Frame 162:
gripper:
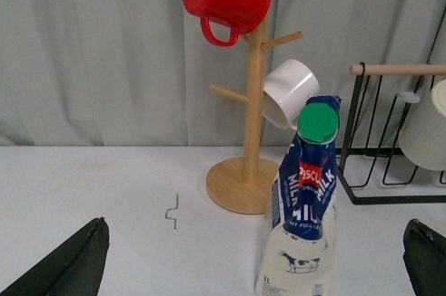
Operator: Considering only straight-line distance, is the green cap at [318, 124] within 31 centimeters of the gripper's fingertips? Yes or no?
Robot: Yes
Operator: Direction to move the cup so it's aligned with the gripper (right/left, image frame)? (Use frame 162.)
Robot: left
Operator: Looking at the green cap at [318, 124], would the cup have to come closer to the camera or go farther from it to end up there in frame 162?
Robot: closer
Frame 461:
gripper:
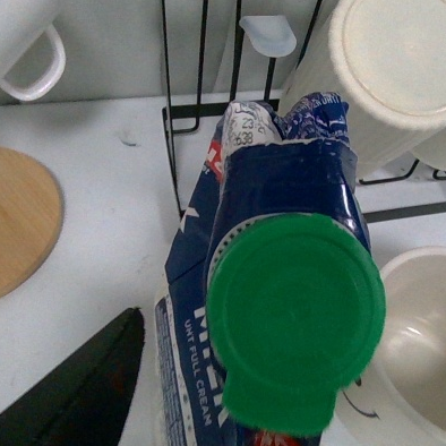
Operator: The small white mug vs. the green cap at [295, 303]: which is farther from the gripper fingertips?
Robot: small white mug
